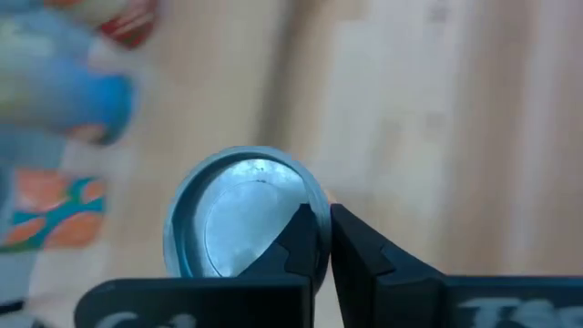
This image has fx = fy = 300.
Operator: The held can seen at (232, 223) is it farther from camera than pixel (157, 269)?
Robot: No.
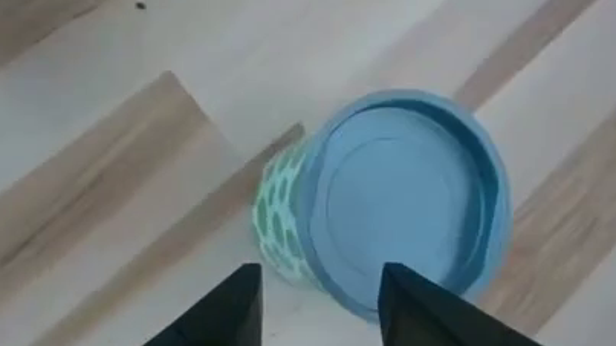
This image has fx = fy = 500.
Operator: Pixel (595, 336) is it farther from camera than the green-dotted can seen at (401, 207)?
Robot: Yes.
